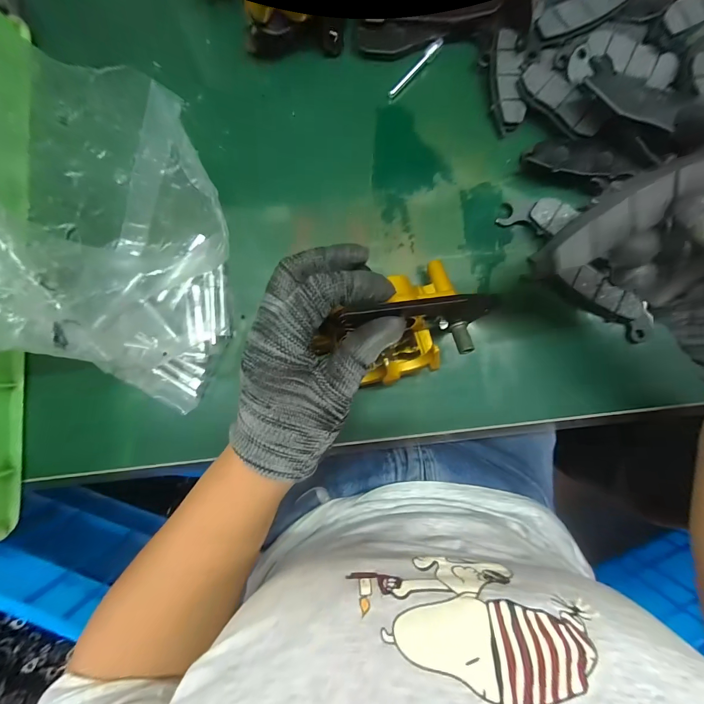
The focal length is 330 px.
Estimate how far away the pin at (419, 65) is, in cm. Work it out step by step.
Edge pixels: (442, 38), (389, 100)
Real span: about 6.6 cm
Span in the image = sqrt((442 - 389)^2 + (100 - 38)^2) = 82 px
Depth = focal length * real span / span in the image = 330 * 6.6 / 82 = 26.6 cm
